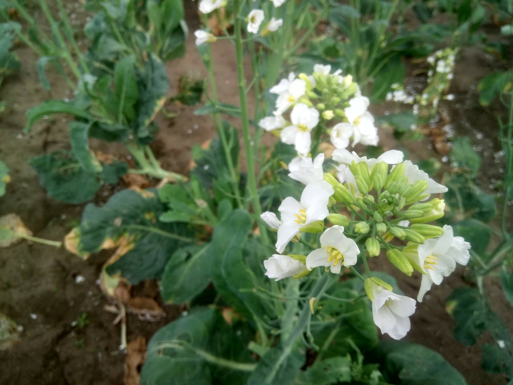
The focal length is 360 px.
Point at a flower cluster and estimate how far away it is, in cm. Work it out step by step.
Pixel: (367, 226)
Edge pixels: (285, 197), (466, 263)
Apparent span = sqrt((466 - 285)**2 + (263 - 197)**2) = 193 px
Physical span ~ 5.9 cm
Distance from the camera = focal length * physical span / apparent span = 360 * 5.9 / 193 = 11.0 cm
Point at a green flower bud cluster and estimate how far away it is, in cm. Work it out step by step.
Pixel: (387, 211)
Edge pixels: (325, 173), (424, 242)
Apparent span = sqrt((424 - 325)**2 + (242 - 173)**2) = 121 px
Physical span ~ 3.7 cm
Distance from the camera = focal length * physical span / apparent span = 360 * 3.7 / 121 = 11.0 cm
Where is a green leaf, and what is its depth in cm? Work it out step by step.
Pixel: (134, 232)
Edge pixels: (83, 212), (174, 250)
Apparent span = sqrt((174 - 83)**2 + (250 - 212)**2) = 99 px
Physical span ~ 7.0 cm
Distance from the camera = focal length * physical span / apparent span = 360 * 7.0 / 99 = 25.5 cm
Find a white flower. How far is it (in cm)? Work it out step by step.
Pixel: (441, 258)
Edge pixels: (417, 300), (456, 237)
Apparent span = sqrt((456 - 417)**2 + (300 - 237)**2) = 74 px
Physical span ~ 2.1 cm
Distance from the camera = focal length * physical span / apparent span = 360 * 2.1 / 74 = 10.2 cm
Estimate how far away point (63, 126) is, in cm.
33.7
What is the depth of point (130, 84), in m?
0.261
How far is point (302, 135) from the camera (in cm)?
16.8
